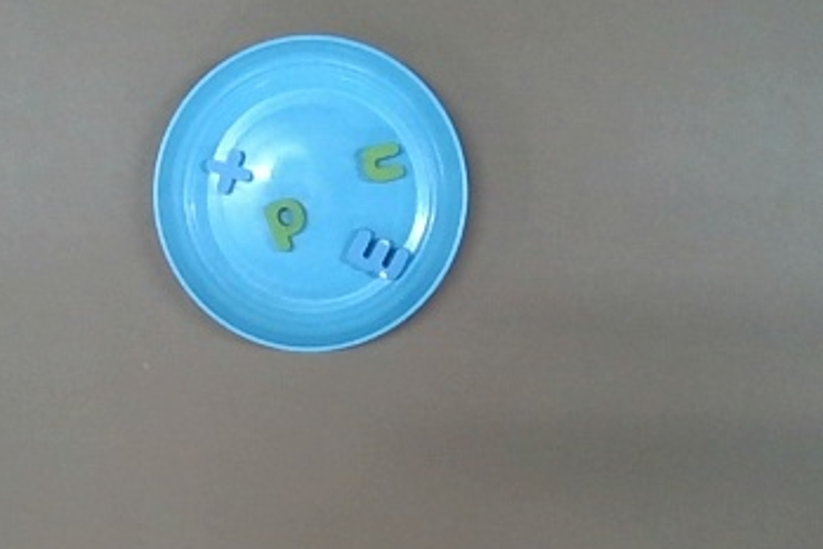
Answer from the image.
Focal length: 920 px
Operator: In this image, is the blue plate narrower than 0.3 metres?
Robot: yes
Operator: Say the depth of the blue plate. Use a full sentence.
Robot: In this image, the depth of the blue plate is roughly 0.596 metres.
